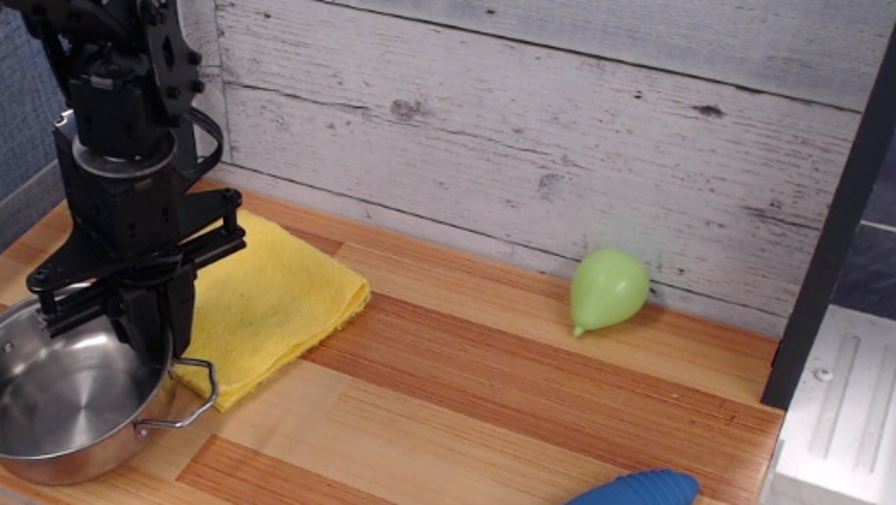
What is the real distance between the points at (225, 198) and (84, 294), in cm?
7.5
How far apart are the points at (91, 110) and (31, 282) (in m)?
0.075
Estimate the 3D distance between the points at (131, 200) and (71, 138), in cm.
3.5
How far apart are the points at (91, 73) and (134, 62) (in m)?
0.017
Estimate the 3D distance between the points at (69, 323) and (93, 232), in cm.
4.0
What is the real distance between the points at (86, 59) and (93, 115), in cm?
2.1
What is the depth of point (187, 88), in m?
0.406
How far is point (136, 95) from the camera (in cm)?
38.0
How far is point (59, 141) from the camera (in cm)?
42.3
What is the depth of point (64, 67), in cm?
39.0
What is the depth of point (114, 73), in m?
0.381
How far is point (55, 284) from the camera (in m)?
0.420
